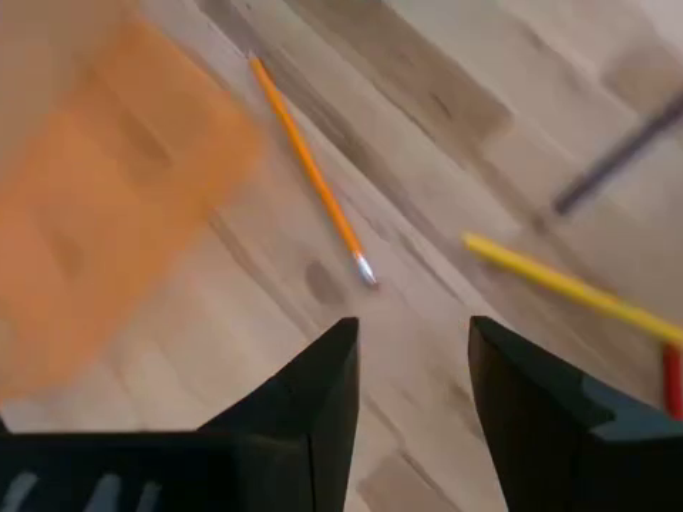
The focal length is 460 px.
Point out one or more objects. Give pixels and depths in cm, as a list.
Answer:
- yellow pencil (611,307): 23.2 cm
- orange pencil (310,169): 29.7 cm

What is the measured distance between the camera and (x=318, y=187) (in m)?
0.295

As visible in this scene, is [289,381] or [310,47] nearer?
[289,381]

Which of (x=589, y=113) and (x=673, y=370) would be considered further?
(x=589, y=113)

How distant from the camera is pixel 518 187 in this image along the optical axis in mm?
259

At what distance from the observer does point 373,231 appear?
0.936ft

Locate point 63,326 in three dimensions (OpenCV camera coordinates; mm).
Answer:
(-203, 52, 352)

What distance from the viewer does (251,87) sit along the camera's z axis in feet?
1.065

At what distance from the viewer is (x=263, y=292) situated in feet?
0.998

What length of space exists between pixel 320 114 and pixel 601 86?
17.1 centimetres

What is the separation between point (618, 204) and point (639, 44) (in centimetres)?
9.3

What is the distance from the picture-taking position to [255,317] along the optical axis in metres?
0.304

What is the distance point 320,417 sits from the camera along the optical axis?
62 mm

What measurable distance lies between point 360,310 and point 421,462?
94mm

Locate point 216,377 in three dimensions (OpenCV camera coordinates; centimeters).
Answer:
(-8.1, 8.0, 30.8)

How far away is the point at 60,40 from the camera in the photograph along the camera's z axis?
349mm

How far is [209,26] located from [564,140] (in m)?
0.260

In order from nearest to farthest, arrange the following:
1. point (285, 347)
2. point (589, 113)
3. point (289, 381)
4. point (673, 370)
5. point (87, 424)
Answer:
point (289, 381)
point (673, 370)
point (589, 113)
point (285, 347)
point (87, 424)
